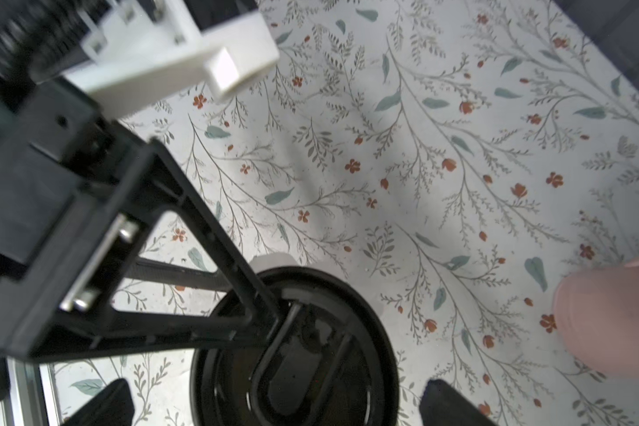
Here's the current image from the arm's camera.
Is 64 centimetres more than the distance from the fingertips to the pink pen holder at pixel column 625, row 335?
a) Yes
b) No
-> a)
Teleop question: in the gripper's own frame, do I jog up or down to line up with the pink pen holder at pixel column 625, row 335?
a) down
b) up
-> a)
